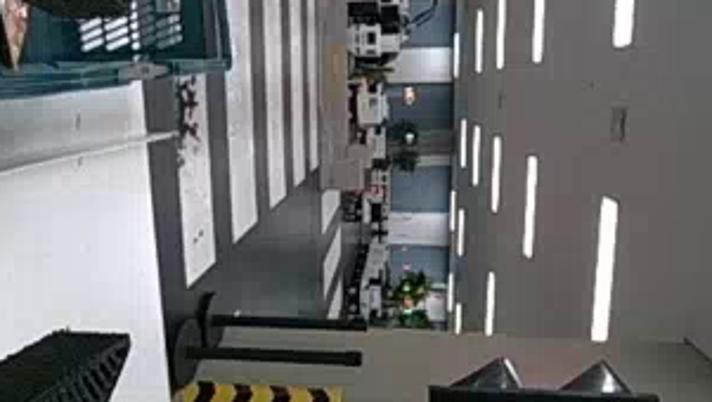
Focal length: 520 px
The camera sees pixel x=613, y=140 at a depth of 4.1 m.
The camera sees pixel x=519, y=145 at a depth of 7.2 m.
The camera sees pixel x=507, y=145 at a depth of 8.0 m.
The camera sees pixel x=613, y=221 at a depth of 4.0 m.
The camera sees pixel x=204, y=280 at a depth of 2.8 m.
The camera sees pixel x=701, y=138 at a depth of 2.9 m.
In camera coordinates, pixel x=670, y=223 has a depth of 3.2 m.
